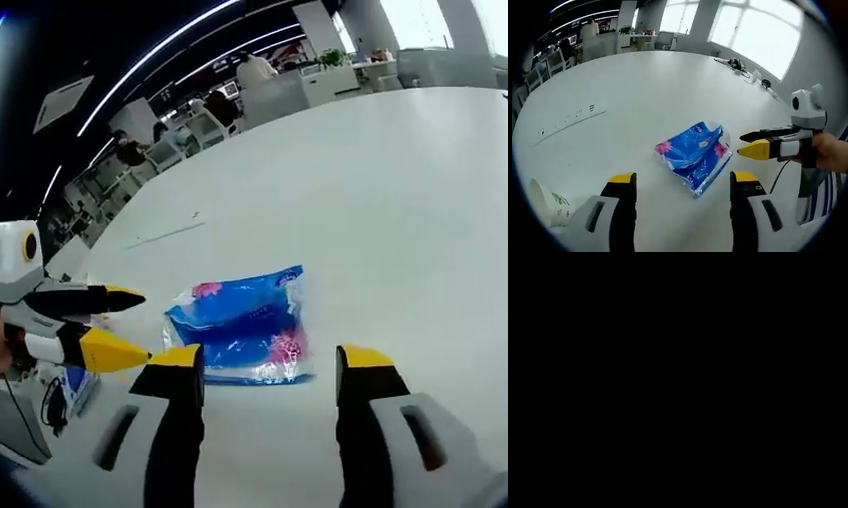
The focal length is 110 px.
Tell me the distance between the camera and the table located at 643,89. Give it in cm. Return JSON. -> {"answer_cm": 30.6}
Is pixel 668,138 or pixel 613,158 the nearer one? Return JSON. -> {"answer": "pixel 613,158"}
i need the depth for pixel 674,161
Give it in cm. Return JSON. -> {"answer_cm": 15.2}
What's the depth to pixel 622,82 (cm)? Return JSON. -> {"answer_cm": 31.1}
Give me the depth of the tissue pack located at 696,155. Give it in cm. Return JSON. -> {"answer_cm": 17.2}
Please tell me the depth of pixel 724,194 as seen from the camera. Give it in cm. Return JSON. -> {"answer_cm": 15.9}
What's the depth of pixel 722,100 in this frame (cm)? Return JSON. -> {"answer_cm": 37.3}
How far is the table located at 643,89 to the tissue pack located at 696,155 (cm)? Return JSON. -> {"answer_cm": 24.7}
